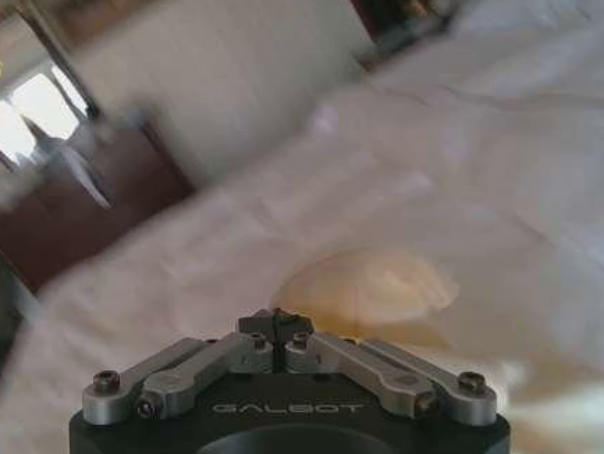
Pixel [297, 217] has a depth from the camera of 119 cm.
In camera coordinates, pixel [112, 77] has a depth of 340 cm.
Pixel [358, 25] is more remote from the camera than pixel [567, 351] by 320 cm.
